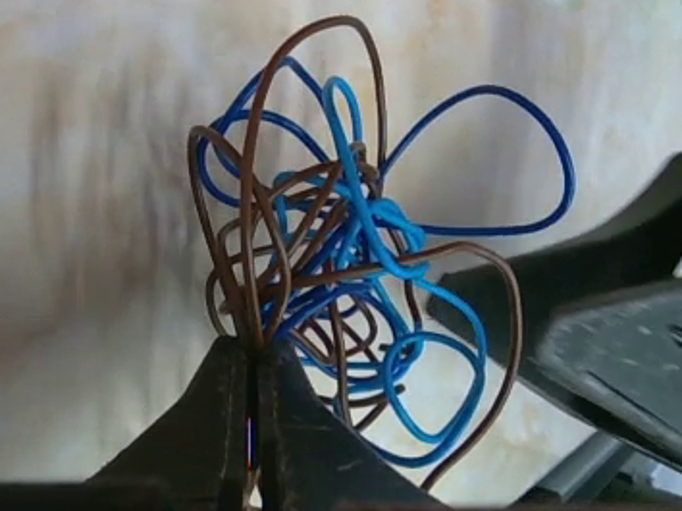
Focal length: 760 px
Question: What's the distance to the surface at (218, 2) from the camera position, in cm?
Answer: Somewhere near 15.4 cm.

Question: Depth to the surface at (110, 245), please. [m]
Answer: I'd estimate 0.141 m.

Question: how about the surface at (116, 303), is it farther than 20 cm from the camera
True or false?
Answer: False

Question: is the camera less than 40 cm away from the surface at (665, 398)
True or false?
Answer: True

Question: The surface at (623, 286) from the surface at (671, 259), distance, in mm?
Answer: Just about 21 mm.

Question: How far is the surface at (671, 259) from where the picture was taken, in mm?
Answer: 258 mm.

